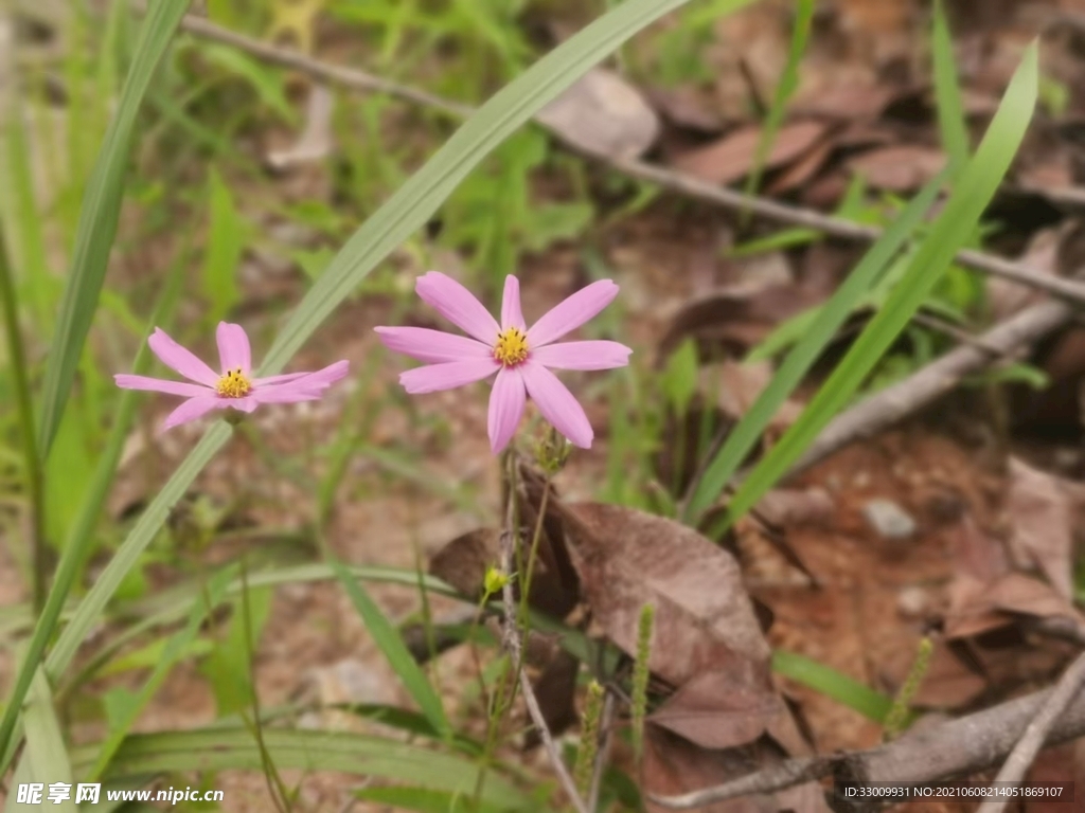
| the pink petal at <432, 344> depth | 0.38 metres |
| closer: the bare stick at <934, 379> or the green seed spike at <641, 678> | the green seed spike |
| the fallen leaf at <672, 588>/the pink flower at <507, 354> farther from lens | the fallen leaf |
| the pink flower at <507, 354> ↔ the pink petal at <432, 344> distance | 0.02 metres |
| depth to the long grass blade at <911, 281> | 0.45 metres |
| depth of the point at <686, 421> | 0.56 metres |
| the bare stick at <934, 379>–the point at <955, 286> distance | 0.05 metres |
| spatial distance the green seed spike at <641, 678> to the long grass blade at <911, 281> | 0.13 metres |
